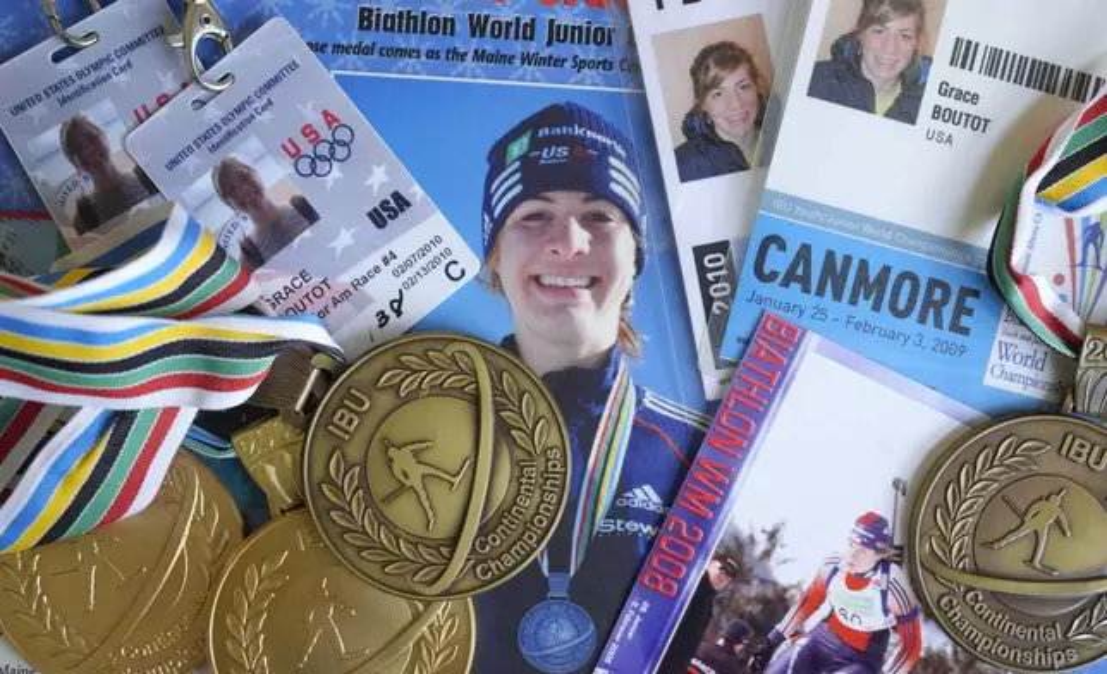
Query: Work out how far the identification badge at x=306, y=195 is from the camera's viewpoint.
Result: 15.4 in
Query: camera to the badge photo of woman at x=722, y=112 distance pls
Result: 15.6 in
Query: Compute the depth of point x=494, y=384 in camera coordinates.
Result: 15.2 in
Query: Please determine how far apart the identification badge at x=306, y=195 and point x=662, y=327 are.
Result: 4.2 in
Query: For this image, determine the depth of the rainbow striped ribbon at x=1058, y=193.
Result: 15.0 in
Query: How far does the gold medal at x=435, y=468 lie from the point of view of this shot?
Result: 15.0 in
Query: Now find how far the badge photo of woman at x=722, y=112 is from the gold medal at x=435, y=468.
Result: 5.0 in
